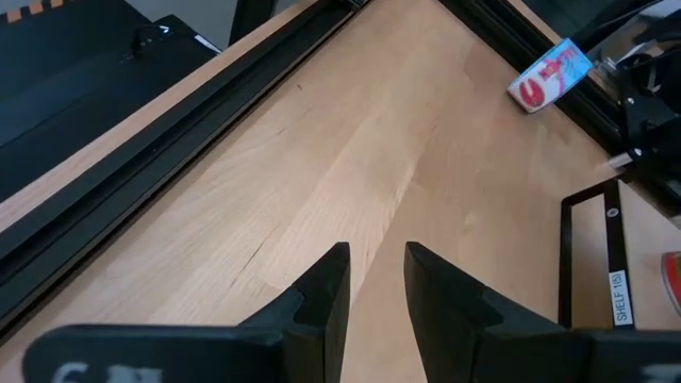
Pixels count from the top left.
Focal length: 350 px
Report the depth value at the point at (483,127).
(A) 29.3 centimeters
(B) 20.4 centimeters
A

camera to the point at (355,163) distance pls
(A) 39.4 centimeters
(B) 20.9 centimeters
B

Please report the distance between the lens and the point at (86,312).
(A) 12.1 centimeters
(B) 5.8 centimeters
A

